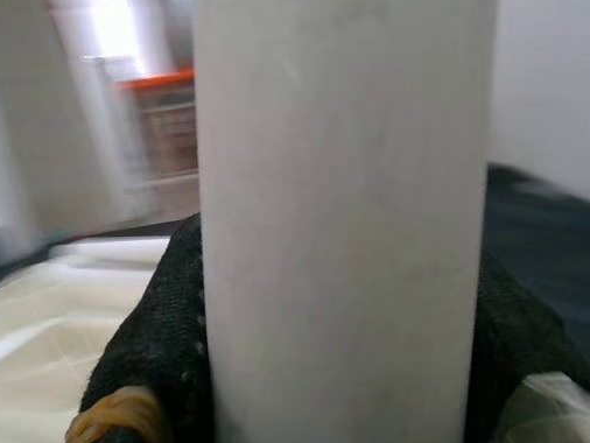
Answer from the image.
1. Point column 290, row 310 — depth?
5.2 centimetres
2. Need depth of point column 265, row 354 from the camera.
5.4 centimetres
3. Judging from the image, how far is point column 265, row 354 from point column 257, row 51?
3.4 centimetres
